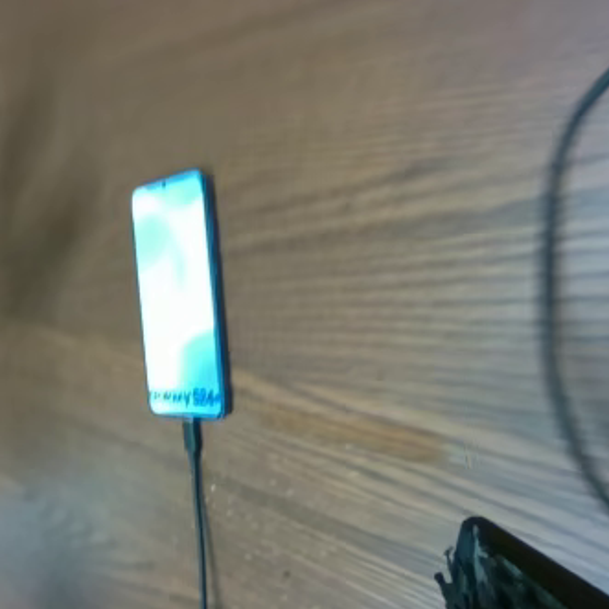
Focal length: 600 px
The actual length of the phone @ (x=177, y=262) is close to 6.2 in.
